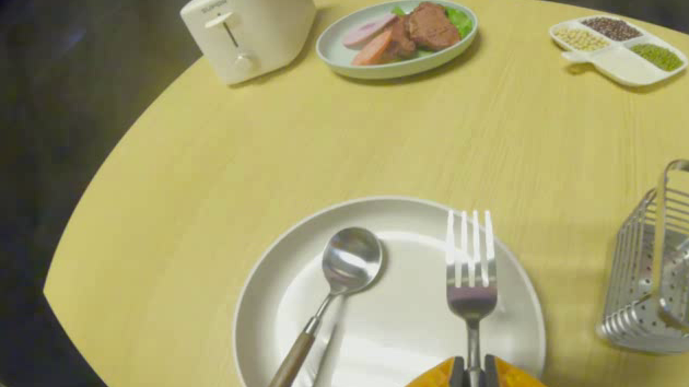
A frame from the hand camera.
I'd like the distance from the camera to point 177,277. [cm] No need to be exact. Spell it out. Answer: Thirty-six centimetres
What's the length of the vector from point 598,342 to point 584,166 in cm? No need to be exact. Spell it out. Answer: Eighteen centimetres
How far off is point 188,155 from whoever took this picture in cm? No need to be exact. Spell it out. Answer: Forty-eight centimetres
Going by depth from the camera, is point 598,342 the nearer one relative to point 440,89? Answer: Yes
